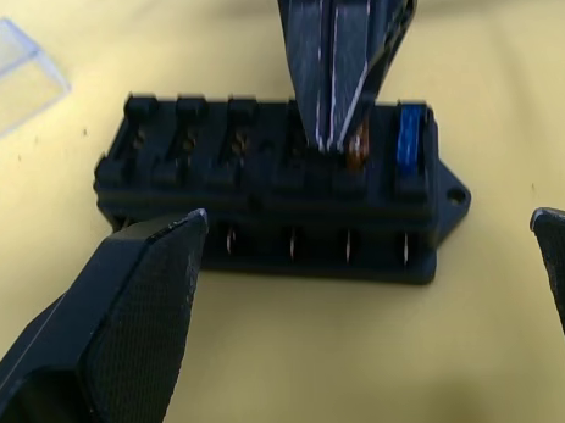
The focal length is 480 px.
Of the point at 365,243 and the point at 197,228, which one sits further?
the point at 365,243

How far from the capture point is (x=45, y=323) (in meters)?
0.065

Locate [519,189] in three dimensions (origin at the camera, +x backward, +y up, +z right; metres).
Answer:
(-0.137, 0.006, 0.071)

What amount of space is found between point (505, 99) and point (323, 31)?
0.087m

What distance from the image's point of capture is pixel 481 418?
0.105 meters

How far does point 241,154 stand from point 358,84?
0.044 meters

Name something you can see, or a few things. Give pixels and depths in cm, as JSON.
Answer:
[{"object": "orange fuse", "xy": [356, 149], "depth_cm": 11.4}, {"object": "box", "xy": [277, 193], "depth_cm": 12.1}]

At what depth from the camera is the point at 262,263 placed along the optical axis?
0.135 metres

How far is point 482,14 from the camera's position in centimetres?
18.2

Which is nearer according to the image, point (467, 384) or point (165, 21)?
point (467, 384)

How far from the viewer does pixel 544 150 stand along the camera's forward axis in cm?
14.3

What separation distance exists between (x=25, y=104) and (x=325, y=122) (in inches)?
5.61

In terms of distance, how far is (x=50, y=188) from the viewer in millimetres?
169

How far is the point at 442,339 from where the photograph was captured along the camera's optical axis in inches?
4.68

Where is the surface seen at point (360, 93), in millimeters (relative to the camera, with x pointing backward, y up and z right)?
(-101, 26, 17)

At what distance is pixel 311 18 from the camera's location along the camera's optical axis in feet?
0.336

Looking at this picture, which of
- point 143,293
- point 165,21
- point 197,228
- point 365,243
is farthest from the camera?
point 165,21

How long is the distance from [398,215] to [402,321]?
0.029 m
